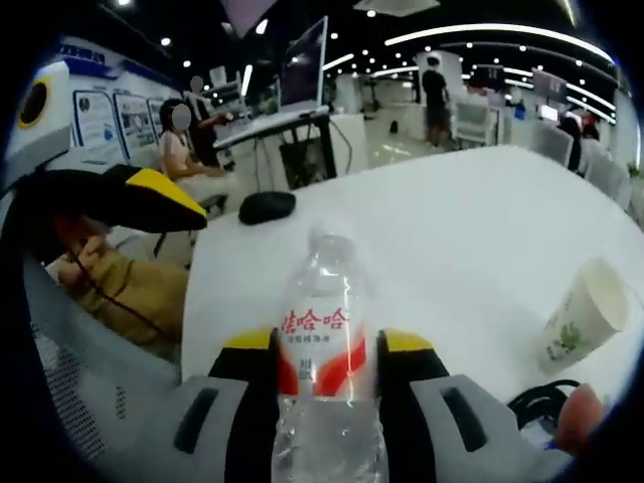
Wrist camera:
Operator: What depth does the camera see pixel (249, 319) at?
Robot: Roughly 18.0 centimeters
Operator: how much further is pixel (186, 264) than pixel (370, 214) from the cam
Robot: Roughly 124.5 centimeters
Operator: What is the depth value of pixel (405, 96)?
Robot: Roughly 392.5 centimeters
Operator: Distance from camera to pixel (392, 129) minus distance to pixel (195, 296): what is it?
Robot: Roughly 411.9 centimeters
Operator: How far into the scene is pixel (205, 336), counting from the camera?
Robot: Roughly 16.5 centimeters
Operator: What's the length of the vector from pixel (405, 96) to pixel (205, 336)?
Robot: Roughly 542.2 centimeters
